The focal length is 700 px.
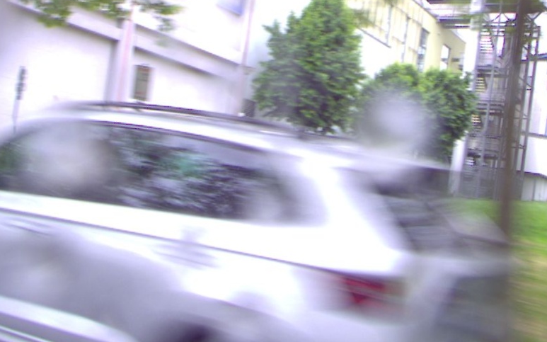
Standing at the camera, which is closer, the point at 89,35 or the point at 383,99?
the point at 89,35

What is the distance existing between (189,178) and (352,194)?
695mm

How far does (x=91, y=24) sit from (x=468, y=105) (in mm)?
27335

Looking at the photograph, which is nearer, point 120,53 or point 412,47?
point 120,53

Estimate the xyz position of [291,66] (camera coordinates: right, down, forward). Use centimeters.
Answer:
(80, -434, 2986)

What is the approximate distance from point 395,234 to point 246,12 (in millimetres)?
29837

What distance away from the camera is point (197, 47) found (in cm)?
2907

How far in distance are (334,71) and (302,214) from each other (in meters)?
27.2

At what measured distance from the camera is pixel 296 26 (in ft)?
105

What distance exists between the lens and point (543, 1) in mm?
5449

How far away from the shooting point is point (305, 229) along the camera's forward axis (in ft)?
9.19

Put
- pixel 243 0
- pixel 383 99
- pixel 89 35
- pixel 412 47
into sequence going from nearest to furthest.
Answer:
1. pixel 89 35
2. pixel 243 0
3. pixel 383 99
4. pixel 412 47

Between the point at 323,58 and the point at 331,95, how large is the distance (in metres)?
1.73

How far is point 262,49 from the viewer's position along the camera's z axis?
33534mm

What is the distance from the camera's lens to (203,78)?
98.6ft

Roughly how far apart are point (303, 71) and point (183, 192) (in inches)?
1062

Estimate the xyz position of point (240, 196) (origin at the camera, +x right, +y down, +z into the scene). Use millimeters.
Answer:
(-139, 100, 2945)

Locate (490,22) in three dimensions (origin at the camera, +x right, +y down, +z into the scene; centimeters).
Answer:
(307, -203, 977)

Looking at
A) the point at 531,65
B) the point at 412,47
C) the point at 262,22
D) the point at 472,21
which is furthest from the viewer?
the point at 412,47

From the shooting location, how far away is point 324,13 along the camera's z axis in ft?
99.9

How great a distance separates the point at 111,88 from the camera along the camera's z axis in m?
25.5

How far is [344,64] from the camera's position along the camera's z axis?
98.0 ft

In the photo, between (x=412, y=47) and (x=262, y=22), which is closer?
(x=262, y=22)
